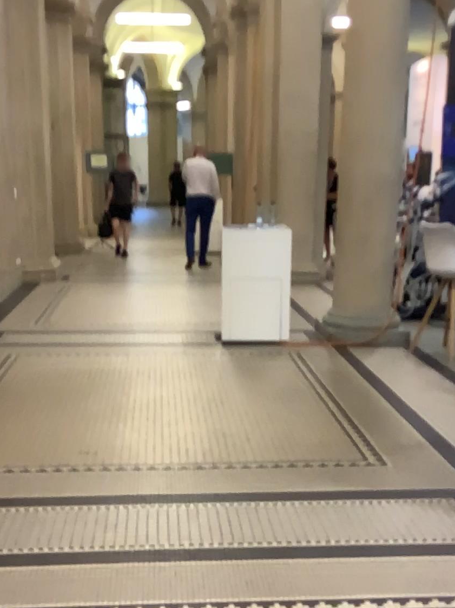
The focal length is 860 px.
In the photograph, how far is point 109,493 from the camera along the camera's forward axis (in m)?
3.79

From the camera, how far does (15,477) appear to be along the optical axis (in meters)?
3.97

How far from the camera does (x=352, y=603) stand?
287cm

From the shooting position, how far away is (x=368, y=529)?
3451mm

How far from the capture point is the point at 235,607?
2.84 m

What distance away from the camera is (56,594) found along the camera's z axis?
2.89 m

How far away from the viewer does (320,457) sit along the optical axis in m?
4.30
